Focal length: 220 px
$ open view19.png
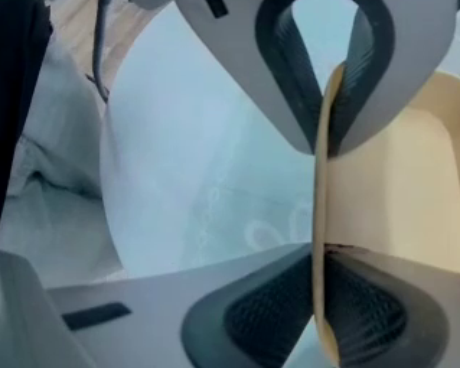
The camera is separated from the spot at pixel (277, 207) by 11.0 inches.
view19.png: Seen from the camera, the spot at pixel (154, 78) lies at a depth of 11.9 inches.
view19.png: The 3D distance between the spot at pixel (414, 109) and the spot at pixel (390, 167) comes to 2.3 inches.
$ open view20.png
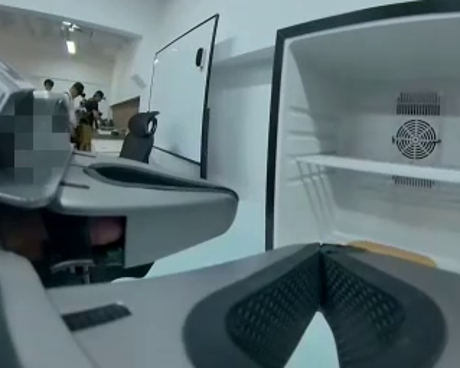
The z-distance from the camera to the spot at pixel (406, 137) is 12.6 inches.
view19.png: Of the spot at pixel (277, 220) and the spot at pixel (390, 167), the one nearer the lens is the spot at pixel (390, 167).
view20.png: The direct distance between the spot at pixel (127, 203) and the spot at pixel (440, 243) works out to 19.6 inches.
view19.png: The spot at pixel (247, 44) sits 3.1 inches from the camera.
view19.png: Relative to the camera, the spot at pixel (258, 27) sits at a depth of 2.9 inches.
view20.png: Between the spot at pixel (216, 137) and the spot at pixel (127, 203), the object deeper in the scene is the spot at pixel (216, 137).
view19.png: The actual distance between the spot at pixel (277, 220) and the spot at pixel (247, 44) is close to 9.1 inches.
